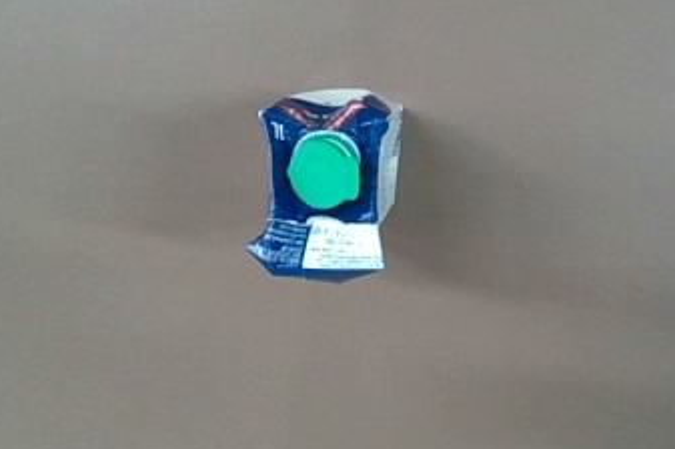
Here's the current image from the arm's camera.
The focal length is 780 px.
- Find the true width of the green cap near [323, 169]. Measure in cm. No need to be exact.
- 3 centimeters
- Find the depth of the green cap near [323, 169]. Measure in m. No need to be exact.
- 0.34 meters
